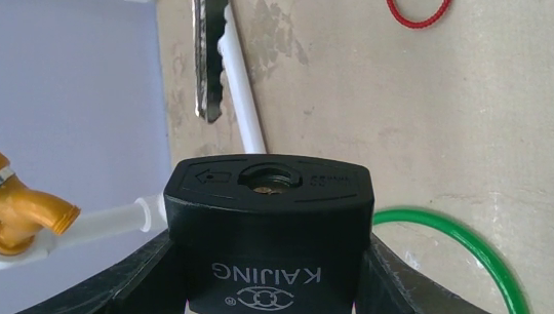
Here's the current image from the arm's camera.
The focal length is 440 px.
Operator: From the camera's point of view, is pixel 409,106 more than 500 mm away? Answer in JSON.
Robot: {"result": false}
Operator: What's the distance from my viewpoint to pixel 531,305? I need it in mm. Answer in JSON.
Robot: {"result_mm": 331}
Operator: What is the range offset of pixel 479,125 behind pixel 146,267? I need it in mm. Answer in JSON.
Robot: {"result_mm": 246}
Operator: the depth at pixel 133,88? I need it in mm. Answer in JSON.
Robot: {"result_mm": 745}
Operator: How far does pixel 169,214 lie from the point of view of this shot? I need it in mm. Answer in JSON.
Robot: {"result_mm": 118}
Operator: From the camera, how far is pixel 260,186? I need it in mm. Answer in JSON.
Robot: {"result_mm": 122}
